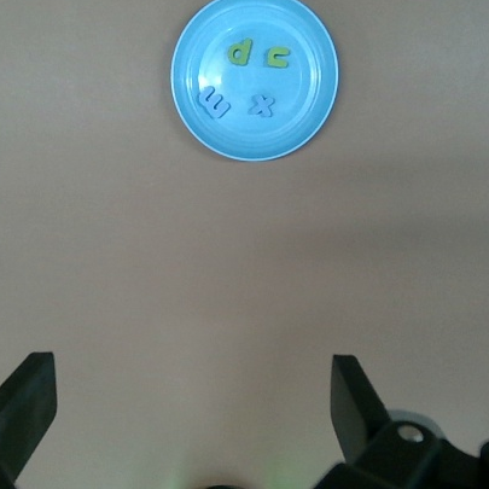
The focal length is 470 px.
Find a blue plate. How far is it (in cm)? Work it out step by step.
Location: (255, 73)
Opposite edges: (172, 74), (337, 74)
Size in the image = 337 - 172 = 165 px
Real size ~ 19.8 cm
Distance = focal length * real size / size in the image = 470 * 19.8 / 165 = 56.4 cm
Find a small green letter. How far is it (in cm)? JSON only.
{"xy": [279, 51], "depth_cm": 56.9}
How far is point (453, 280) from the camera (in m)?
0.621
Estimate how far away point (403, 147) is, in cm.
59.1
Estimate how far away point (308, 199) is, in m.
0.607
